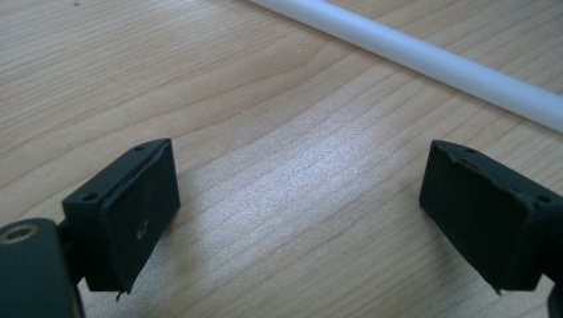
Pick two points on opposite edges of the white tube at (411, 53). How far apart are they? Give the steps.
True size ≈ 1.3 cm
Endpoints: (406, 67), (418, 38)
Size in the image = √((418 - 406)² + (67 - 38)²) = 31 px
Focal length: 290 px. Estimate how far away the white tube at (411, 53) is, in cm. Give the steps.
Distance from the camera = focal length · true size / size in the image = 290 · 1.3 / 31 = 12.2 cm
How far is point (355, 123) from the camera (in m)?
0.114
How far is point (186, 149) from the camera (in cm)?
10.9
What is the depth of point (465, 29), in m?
0.136
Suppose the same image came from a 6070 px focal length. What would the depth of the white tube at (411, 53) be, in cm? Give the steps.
Distance from the camera = focal length · true size / size in the image = 6070 · 1.3 / 31 = 254.5 cm
